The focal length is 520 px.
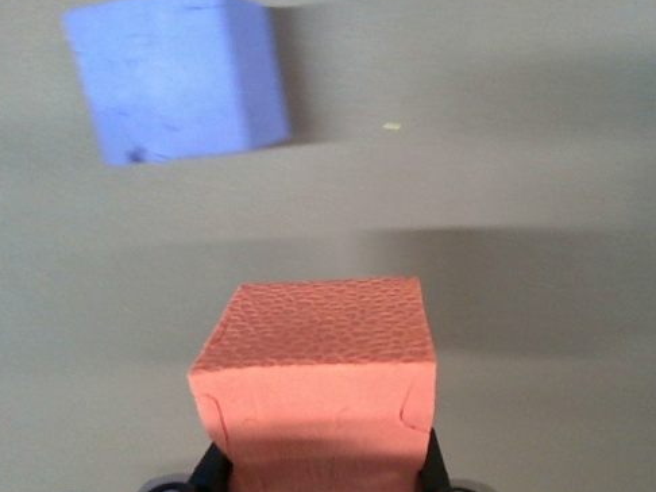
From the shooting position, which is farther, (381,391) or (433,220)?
(433,220)

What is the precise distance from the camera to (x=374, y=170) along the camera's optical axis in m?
0.254

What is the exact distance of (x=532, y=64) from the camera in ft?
0.744

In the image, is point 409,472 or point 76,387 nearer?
point 409,472

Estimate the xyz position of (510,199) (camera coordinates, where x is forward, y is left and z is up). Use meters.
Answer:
(0.245, -0.087, 0.022)

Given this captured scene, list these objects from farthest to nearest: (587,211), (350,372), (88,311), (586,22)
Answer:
(88,311), (587,211), (586,22), (350,372)

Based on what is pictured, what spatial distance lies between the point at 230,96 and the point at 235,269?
11.2cm

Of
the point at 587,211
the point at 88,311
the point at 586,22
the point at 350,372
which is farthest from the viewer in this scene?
the point at 88,311

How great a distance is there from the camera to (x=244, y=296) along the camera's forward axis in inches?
6.66

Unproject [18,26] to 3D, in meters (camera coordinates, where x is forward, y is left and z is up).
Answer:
(0.267, 0.149, 0.106)

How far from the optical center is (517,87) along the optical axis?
23.0 centimetres

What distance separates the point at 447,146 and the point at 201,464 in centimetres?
17.5

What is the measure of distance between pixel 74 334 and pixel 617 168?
30.8cm

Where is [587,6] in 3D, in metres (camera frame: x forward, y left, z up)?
(0.216, -0.109, 0.100)

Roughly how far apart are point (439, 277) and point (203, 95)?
14.1 centimetres

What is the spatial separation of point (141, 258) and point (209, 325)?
5.2 centimetres

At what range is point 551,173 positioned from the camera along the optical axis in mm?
238

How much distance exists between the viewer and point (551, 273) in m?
0.252

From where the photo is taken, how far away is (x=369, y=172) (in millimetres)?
255

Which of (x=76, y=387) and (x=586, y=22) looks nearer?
(x=586, y=22)

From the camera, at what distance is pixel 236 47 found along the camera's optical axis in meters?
0.196

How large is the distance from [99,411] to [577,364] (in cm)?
28.6

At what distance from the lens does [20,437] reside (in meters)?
0.351
